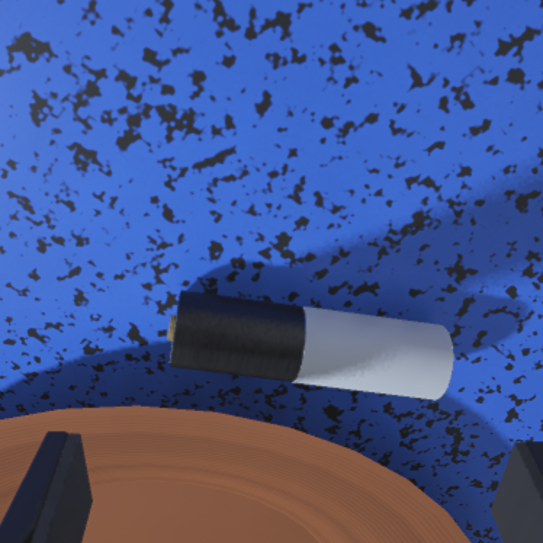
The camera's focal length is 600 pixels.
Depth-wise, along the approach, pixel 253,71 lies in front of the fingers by 4.0 cm.
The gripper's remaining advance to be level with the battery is 2.5 cm.
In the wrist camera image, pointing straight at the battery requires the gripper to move up.
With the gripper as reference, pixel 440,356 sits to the right.
